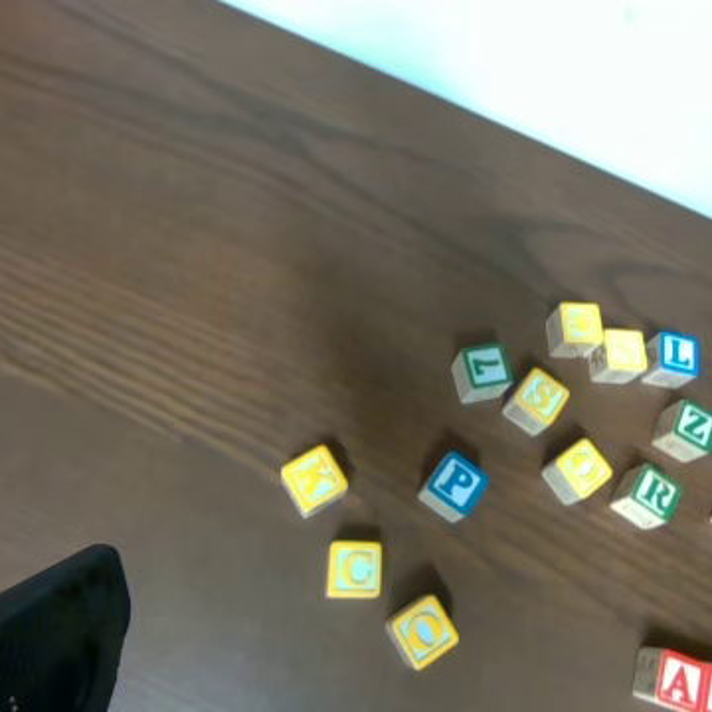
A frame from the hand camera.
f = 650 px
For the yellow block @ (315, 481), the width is 0.03 m.
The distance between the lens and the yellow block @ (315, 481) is 0.38 m.
